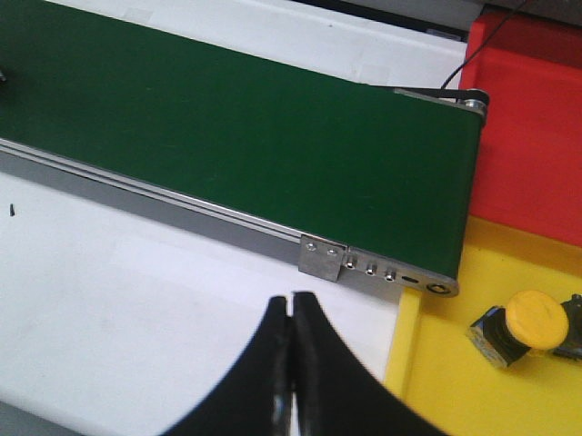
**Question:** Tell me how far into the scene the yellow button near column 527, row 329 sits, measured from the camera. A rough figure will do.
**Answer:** 28 cm

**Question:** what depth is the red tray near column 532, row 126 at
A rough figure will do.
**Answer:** 45 cm

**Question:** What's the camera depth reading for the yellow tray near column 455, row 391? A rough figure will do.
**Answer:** 34 cm

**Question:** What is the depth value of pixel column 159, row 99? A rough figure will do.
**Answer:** 38 cm

